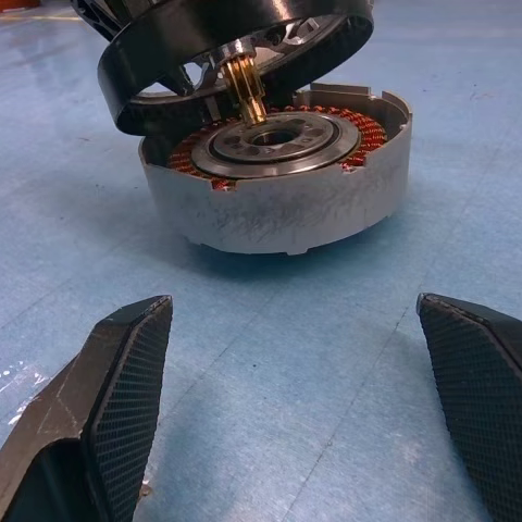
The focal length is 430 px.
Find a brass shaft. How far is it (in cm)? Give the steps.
Location: (241, 75)
Endpoints: (235, 58), (257, 123)
Size in pixels = sqrt((257 - 235)**2 + (123 - 58)**2) = 69 px
Physical size ~ 2.4 cm
Distance from the camera = focal length * physical size / size in pixels = 430 * 2.4 / 69 = 15.0 cm
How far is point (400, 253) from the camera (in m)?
0.144
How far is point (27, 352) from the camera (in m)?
0.132
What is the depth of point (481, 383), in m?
0.078
